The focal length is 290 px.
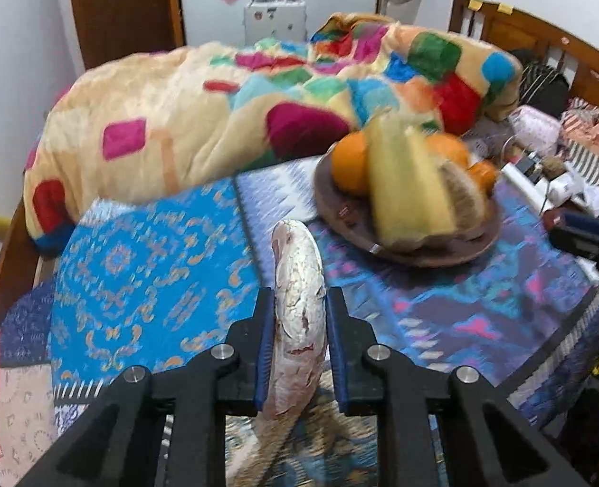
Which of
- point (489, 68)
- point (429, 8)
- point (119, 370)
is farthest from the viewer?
point (429, 8)

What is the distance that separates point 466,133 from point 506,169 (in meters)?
0.14

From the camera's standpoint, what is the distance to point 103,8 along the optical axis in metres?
1.37

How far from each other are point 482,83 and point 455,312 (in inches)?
23.82

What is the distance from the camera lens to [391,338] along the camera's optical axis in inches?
7.49

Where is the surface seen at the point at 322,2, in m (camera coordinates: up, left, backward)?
(1.682, -0.162, -1.531)

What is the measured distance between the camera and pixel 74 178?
1.429 feet

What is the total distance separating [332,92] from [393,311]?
0.48 meters

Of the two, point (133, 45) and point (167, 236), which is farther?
point (133, 45)

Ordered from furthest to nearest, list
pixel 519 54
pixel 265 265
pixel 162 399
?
pixel 519 54
pixel 265 265
pixel 162 399

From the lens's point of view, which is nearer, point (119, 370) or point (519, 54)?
point (119, 370)

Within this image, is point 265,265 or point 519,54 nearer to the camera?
point 265,265

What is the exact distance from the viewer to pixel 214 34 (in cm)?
152.7

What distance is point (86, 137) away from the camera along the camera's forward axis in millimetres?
435

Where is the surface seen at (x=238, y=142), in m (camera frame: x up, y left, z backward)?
(0.160, 0.097, -0.439)

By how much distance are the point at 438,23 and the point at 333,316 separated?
2017 mm

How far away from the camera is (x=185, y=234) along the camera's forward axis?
25.9cm

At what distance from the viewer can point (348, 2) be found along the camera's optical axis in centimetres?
156.0

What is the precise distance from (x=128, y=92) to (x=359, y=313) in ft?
2.11

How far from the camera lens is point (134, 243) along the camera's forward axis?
0.25 metres

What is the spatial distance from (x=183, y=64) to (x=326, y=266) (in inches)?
31.14

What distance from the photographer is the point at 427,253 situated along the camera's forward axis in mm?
222

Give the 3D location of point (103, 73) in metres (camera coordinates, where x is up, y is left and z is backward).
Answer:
(0.408, 0.493, -0.510)
